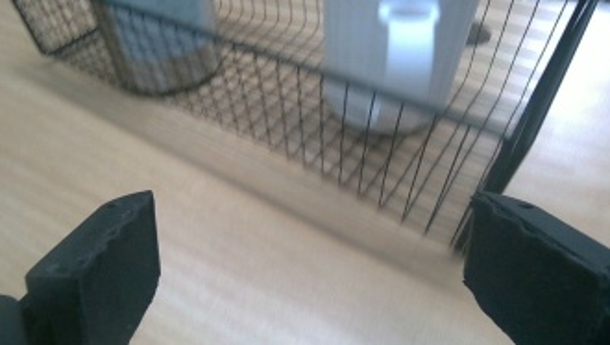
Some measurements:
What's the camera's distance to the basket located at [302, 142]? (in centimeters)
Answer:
26.3 centimeters.
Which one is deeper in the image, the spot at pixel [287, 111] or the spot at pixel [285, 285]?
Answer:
The spot at pixel [287, 111].
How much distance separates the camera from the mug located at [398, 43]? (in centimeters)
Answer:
18.5 centimeters.
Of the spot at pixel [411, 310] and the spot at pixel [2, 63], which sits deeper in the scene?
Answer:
The spot at pixel [2, 63].
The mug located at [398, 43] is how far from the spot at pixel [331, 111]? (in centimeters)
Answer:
10.4 centimeters.
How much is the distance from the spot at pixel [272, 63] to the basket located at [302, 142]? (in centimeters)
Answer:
10.0 centimeters.
